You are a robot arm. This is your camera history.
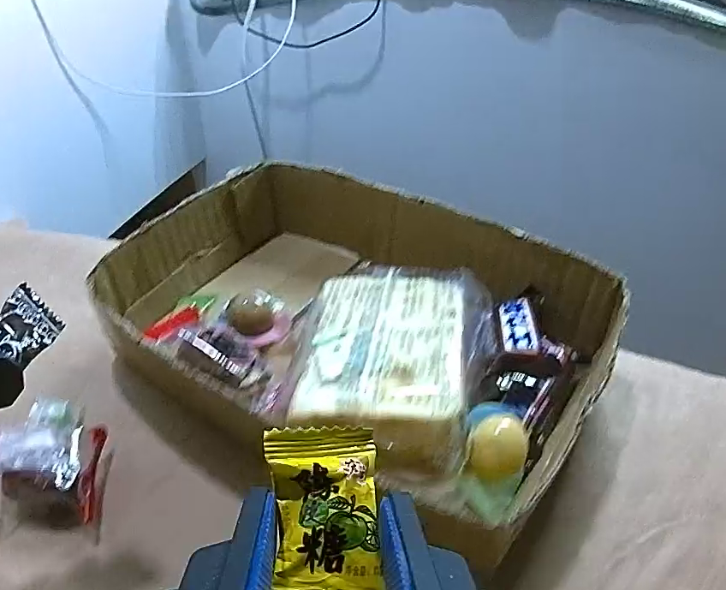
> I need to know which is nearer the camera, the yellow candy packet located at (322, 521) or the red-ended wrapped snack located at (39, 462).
the yellow candy packet
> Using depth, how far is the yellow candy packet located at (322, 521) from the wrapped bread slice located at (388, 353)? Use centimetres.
14.5 cm
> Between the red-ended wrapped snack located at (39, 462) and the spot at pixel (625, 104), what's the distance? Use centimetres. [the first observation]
66.7 cm
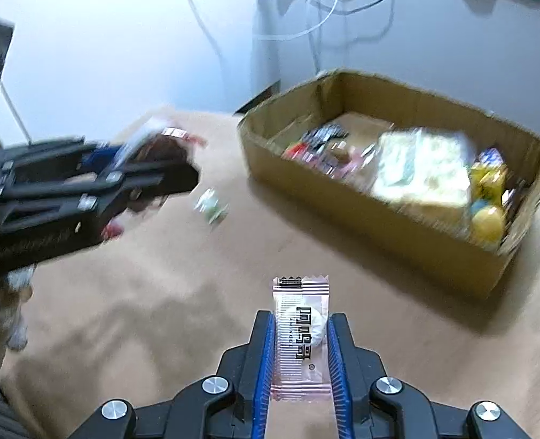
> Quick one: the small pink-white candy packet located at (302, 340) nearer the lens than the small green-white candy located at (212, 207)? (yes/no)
yes
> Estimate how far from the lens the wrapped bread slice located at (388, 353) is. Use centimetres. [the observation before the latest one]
25.0 cm
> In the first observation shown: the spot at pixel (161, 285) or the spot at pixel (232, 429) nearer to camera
the spot at pixel (232, 429)
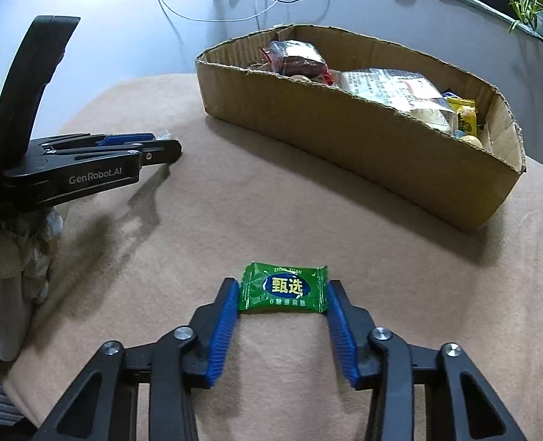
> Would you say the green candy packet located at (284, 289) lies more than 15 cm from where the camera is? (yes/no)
no
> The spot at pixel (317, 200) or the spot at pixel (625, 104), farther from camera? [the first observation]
the spot at pixel (625, 104)
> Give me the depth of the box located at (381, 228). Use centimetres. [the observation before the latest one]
22.3 cm
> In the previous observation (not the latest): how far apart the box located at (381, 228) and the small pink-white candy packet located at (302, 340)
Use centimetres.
13.3 cm
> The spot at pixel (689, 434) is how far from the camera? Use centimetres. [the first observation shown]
25.5 cm
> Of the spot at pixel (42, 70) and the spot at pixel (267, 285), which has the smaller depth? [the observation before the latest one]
the spot at pixel (267, 285)
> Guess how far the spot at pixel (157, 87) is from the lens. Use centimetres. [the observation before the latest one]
55.4 cm
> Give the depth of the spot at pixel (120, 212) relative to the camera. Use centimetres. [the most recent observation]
16.3 cm
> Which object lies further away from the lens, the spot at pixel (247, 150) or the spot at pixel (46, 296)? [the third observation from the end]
the spot at pixel (247, 150)
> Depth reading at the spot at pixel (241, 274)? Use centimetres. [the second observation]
26.1 cm
